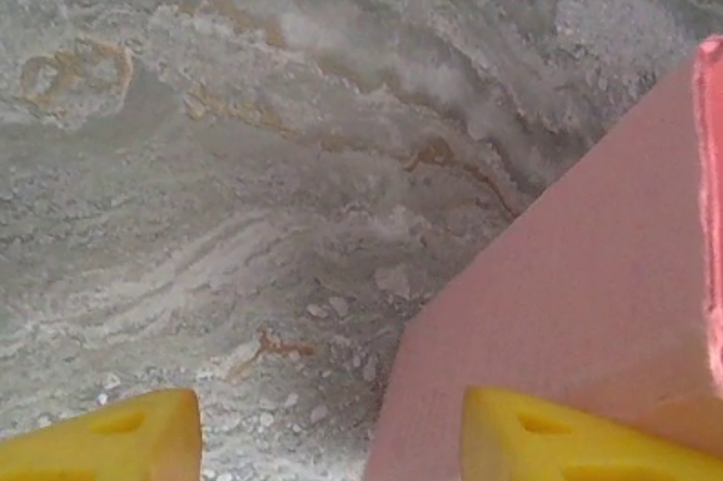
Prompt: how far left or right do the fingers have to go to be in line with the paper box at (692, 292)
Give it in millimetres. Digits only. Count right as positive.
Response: 37

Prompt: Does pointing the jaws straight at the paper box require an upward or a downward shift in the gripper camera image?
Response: up

